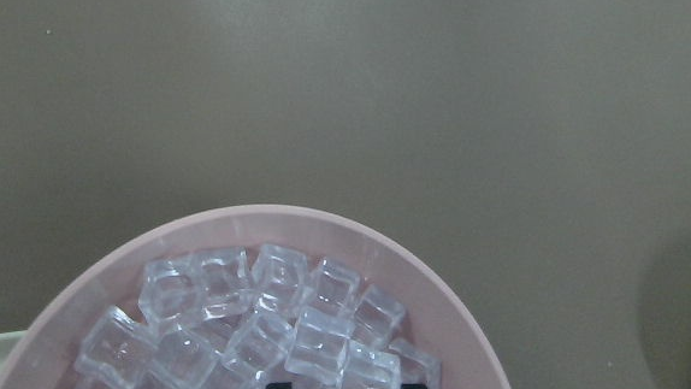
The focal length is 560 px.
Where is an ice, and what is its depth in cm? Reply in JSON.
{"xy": [319, 352], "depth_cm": 23.8}
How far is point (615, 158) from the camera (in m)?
0.394
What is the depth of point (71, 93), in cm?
31.6
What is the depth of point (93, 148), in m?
0.308
